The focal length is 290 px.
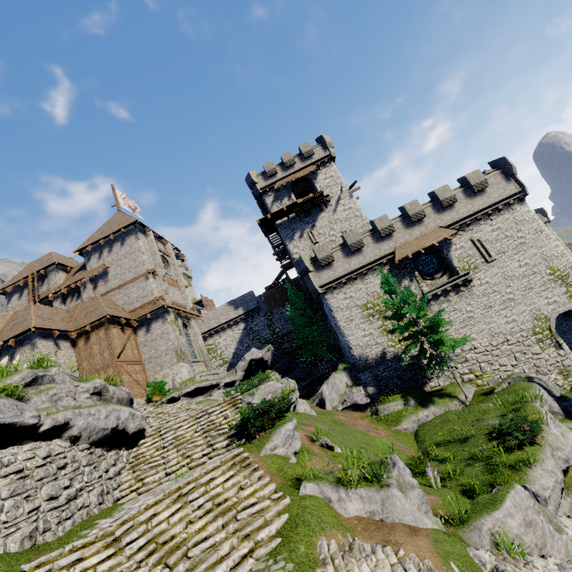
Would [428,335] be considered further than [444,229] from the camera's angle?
No

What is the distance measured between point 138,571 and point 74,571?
4.34ft

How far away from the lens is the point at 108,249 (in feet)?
89.7

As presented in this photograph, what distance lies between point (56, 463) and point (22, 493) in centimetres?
125

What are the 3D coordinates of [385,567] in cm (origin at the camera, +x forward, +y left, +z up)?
(603, -210, -594)

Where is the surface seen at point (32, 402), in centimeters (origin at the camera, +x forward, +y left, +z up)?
(941, 833, -384)

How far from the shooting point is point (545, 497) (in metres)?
9.88

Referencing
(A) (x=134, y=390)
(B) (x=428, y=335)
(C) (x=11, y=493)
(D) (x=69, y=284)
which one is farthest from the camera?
(D) (x=69, y=284)

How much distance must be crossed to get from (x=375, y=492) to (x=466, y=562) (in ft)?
7.46

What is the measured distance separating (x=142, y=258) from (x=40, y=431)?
1965cm

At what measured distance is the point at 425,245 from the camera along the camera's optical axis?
24391 mm

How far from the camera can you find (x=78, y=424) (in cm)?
991

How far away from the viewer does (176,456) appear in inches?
455

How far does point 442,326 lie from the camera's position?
20750mm

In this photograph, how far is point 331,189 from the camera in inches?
1362

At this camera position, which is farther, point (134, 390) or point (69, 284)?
point (69, 284)

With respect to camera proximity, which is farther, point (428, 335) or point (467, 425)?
point (428, 335)

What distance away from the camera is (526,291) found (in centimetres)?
2327

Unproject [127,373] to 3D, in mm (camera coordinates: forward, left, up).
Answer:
(21453, 11900, -6536)

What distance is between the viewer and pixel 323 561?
5961 millimetres

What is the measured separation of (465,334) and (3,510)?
27.0m

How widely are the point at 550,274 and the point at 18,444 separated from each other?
110 feet

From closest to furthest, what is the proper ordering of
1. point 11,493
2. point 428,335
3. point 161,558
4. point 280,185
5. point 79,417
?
point 161,558 < point 11,493 < point 79,417 < point 428,335 < point 280,185
